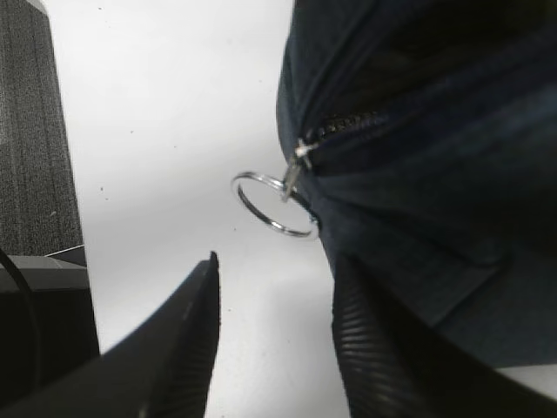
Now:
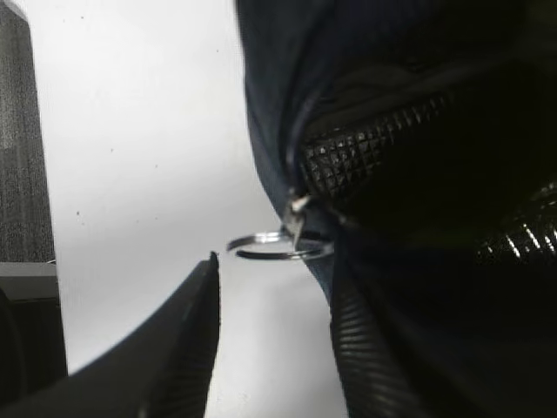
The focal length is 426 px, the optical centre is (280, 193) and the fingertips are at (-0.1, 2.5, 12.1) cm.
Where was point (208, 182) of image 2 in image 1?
[224, 160]
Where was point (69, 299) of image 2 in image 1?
[97, 276]
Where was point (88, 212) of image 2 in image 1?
[112, 189]
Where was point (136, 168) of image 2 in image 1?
[155, 148]
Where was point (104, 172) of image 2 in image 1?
[125, 153]
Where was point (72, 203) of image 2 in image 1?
[97, 181]
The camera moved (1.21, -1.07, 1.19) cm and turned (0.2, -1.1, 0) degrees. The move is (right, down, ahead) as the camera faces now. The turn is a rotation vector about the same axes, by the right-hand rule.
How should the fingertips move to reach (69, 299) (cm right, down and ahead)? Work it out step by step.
Match in image 1: (97, 276)
Lens distortion: small
With the camera's turn undone = (97, 276) rotated by (-0.2, 1.1, 0) degrees = (106, 277)
Shift in x = 106 - 69 = 37 px
Pixels from centre = 106 - 280 = -174 px
Depth = (focal length · move right - pixels from centre · move ahead) / shift = (426 · 1.21 - (-174) · 1.19) / 37 = (515.46 - (-207.06)) / 37 = 722.52 / 37 = 19.5 cm
Right of the camera = (x - centre x) · depth / focal length = (69 - 280) · 19.5 / 426 = -9.7 cm
Down from the camera = (y - centre y) · depth / focal length = (299 - 193) · 19.5 / 426 = 4.9 cm
Offset = (right, down, depth) - fingertips = (-9.7, 4.9, 19.5) - (-0.1, 2.5, 12.1) = (-9.6, 2.4, 7.4) cm
Would closing now pinch that exact spot? no
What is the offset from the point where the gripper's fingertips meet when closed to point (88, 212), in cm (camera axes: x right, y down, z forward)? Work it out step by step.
Match in image 1: (112, 189)
Lens distortion: small
With the camera's turn undone = (112, 189) rotated by (-0.2, 1.1, 0) degrees = (121, 191)
Shift in x = 121 - 88 = 33 px
Pixels from centre = 121 - 280 = -159 px
Depth = (focal length · move right - pixels from centre · move ahead) / shift = (426 · 1.21 - (-159) · 1.19) / 33 = (515.46 - (-189.21)) / 33 = 704.67 / 33 = 21.4 cm
Right of the camera = (x - centre x) · depth / focal length = (88 - 280) · 21.4 / 426 = -9.6 cm
Down from the camera = (y - centre y) · depth / focal length = (212 - 193) · 21.4 / 426 = 1.0 cm
Offset = (right, down, depth) - fingertips = (-9.6, 1.0, 21.4) - (-0.1, 2.5, 12.1) = (-9.5, -1.5, 9.3) cm
Would closing now pinch that exact spot? no
